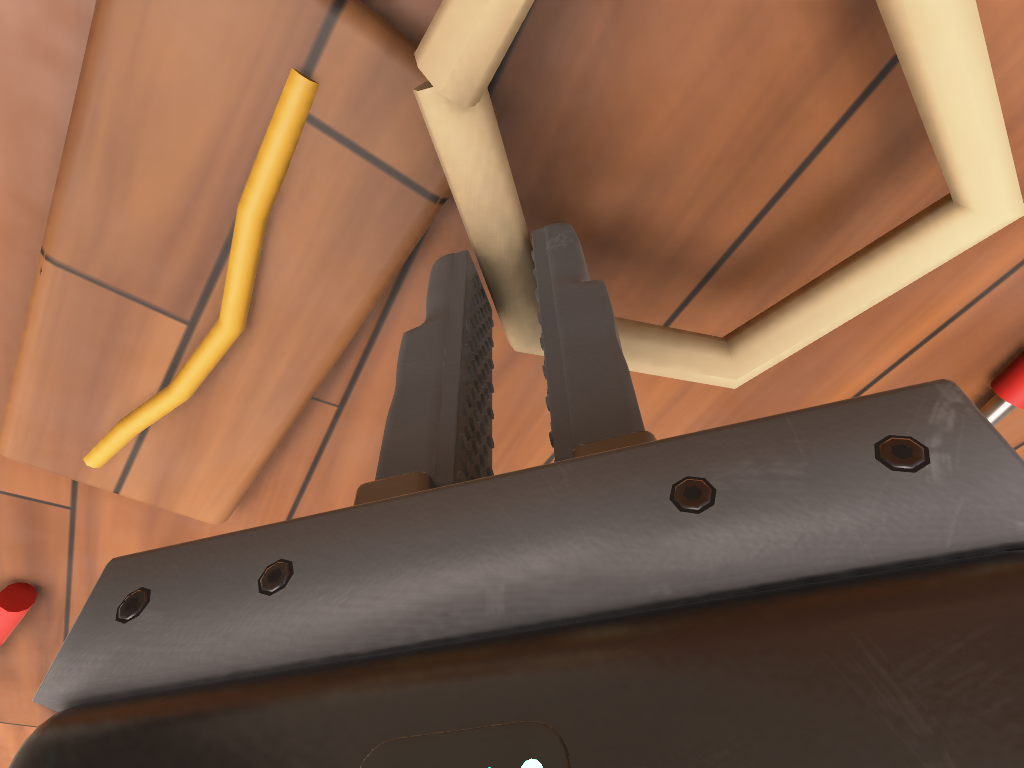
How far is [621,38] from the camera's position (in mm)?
146

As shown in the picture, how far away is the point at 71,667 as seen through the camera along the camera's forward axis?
0.232 ft

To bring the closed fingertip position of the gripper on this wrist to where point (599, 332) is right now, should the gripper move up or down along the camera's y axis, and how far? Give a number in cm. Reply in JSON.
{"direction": "down", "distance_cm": 2.0}

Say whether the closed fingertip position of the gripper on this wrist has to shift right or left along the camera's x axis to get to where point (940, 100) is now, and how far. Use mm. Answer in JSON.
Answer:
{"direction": "right", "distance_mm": 89}

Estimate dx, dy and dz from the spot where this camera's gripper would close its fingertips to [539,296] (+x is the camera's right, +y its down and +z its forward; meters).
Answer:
(0.006, 0.011, -0.030)

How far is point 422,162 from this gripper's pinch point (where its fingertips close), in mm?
37

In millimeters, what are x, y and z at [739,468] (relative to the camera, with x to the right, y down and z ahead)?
(25, 9, 63)

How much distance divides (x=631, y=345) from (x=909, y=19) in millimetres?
89

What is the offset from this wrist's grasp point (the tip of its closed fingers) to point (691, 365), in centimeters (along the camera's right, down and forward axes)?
(5.2, 2.4, 1.4)

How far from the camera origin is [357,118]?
14.6cm

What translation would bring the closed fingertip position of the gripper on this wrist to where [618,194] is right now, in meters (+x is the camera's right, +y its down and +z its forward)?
(0.032, -0.027, 0.022)

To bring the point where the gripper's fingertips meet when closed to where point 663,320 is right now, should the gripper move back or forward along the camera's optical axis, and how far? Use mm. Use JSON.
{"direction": "forward", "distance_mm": 53}

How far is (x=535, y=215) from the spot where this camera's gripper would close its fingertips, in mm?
34

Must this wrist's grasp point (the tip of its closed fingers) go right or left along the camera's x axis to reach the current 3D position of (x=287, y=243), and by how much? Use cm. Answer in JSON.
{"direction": "left", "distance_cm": 6.5}

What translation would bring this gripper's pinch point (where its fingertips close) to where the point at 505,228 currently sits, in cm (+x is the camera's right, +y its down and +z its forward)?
(-0.1, -0.8, -1.3)

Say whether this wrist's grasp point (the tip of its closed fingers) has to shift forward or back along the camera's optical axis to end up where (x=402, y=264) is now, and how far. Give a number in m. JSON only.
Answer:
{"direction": "forward", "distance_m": 0.026}

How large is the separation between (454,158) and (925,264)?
116 millimetres

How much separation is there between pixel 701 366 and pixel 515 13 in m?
0.10

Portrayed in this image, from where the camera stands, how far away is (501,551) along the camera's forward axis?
2.53 inches

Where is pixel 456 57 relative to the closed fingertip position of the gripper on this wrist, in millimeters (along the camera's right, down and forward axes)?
(-10, -34, -38)
